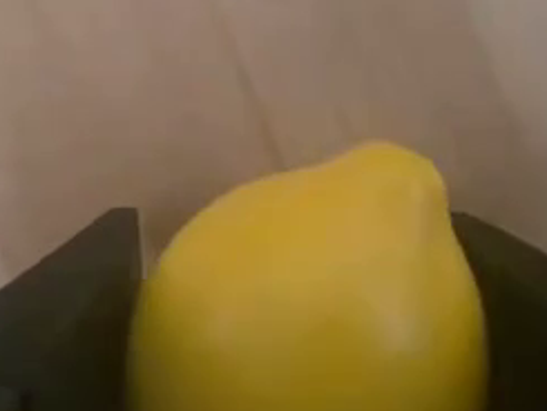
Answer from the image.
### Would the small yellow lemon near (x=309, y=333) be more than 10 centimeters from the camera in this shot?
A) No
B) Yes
A

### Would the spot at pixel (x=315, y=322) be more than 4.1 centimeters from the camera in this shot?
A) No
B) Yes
B

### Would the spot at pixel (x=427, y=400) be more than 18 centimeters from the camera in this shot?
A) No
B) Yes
A

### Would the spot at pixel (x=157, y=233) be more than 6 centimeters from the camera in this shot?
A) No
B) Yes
B

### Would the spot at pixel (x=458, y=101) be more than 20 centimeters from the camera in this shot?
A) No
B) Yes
A

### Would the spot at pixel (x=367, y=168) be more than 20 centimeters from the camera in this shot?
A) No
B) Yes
A

